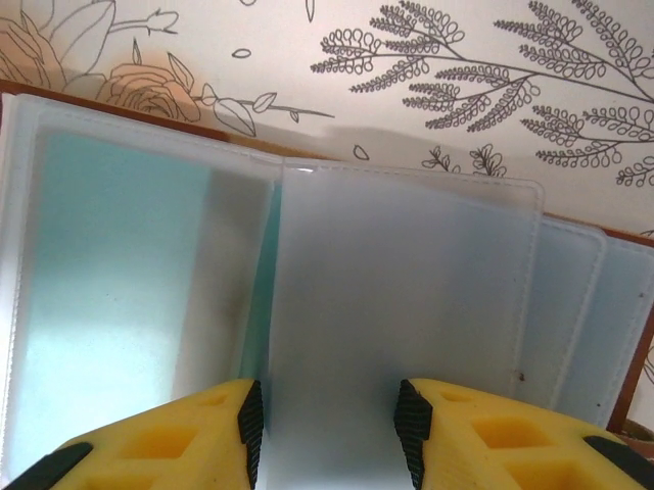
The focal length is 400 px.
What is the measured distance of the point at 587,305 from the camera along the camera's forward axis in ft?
0.296

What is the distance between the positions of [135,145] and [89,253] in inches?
1.04

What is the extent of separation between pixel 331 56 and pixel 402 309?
5.9 cm

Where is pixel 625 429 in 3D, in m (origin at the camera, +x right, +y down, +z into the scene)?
(0.071, 0.044, 0.094)

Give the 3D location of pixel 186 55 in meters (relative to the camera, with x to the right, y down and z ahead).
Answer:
(-0.034, -0.045, 0.093)

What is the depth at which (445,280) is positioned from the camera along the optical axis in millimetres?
87

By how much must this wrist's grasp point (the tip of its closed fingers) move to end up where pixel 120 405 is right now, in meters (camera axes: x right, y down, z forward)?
(-0.051, 0.003, 0.000)

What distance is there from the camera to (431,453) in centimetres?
7.5

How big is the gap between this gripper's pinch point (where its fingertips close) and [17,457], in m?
0.080

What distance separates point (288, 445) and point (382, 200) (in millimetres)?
59

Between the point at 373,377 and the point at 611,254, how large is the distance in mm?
61

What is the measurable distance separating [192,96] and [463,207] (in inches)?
2.66

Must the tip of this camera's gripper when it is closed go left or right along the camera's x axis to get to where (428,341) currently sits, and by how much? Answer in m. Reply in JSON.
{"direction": "right", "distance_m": 0.021}

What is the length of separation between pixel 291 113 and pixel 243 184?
0.067 feet

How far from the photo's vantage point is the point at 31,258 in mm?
90

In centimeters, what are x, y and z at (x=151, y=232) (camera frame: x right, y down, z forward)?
(-3.9, -0.3, 8.8)

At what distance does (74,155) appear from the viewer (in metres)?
0.088

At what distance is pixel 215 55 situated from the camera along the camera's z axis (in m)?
0.093

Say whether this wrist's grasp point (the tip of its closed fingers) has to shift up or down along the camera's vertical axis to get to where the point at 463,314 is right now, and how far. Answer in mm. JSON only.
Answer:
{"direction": "up", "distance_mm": 20}

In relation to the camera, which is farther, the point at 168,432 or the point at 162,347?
the point at 162,347

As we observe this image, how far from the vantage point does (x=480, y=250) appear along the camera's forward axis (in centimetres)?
8.7

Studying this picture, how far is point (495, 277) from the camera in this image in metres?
0.088

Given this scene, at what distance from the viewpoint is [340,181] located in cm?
8.6
